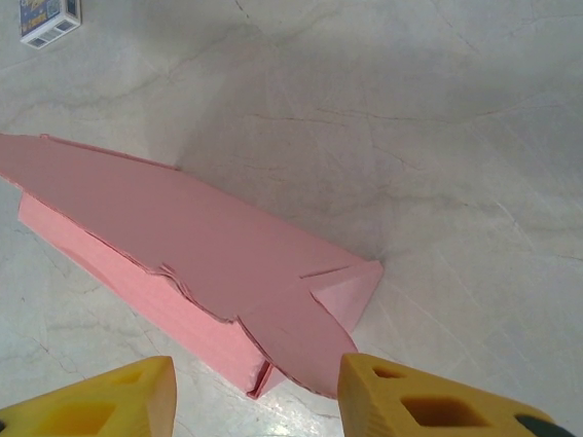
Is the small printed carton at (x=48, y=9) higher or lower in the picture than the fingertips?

higher

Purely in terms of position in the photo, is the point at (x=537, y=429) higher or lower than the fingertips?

lower

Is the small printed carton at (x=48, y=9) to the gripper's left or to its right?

left

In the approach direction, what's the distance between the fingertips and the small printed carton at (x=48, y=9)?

30.9 centimetres

